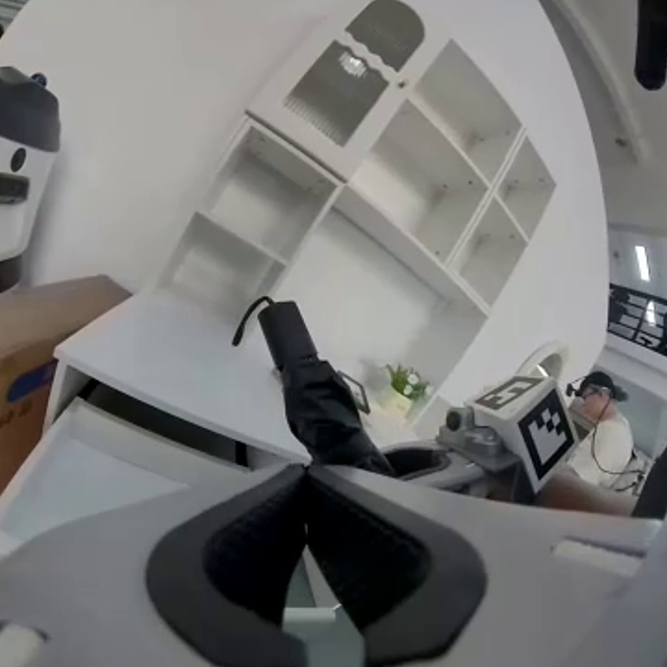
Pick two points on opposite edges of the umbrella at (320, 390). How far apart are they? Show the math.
Real size ≈ 4.6 cm
Endpoints: (285, 409), (343, 379)
Size in the image = √((343 − 285)² + (409 − 379)²) = 65 px
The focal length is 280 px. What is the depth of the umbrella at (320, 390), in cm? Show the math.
Depth = focal length × real size / size in the image = 280 × 4.6 / 65 = 19.8 cm
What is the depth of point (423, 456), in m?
0.24
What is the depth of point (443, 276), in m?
0.89
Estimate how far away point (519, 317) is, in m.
1.34
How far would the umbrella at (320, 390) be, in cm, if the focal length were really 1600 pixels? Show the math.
Depth = focal length × real size / size in the image = 1600 × 4.6 / 65 = 113.2 cm
